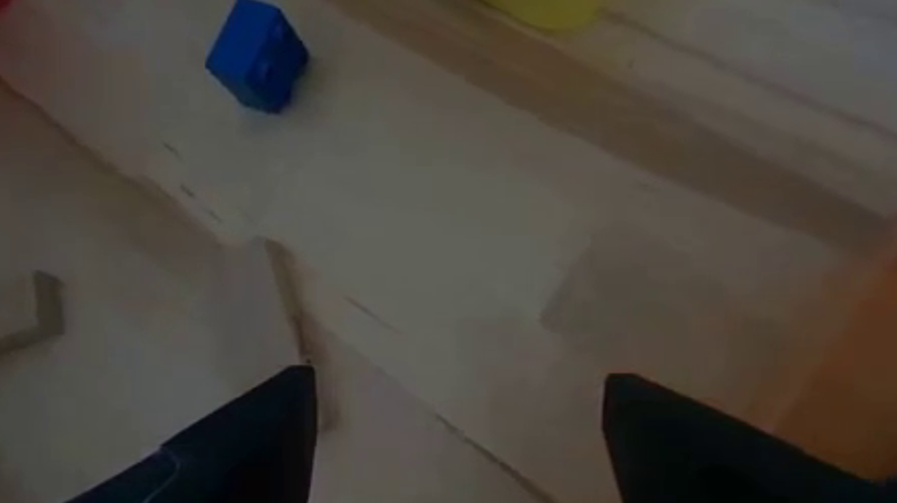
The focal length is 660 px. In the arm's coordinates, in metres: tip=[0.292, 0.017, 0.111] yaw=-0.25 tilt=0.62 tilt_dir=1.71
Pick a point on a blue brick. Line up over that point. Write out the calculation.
Blue brick: pixel (258, 59)
Spot straight below the gripper: (531, 404)
Gap right in the image ≈ -0.095 m
Gap up in the image ≈ 0.128 m
Image right, in the arm's axes = (cos(yaw), sin(yaw)) = (cos(-0.25), sin(-0.25)) = (0.969, -0.247)
Image up, in the arm's axes = (-sin(yaw), cos(yaw)) = (0.247, 0.969)
Move = gap right × image right + gap up × image up = -0.095 × (0.969, -0.247) + 0.128 × (0.247, 0.969) = (-0.060, 0.147) m
New position = tip + move = (0.292, 0.017) + (-0.060, 0.147) = (0.232, 0.164) m
Length of the move = √((-0.060)² + 0.147²) = 0.159 m
Lined up before moving (within 0.02 m)? 0.159 ≥ 0.02, so no
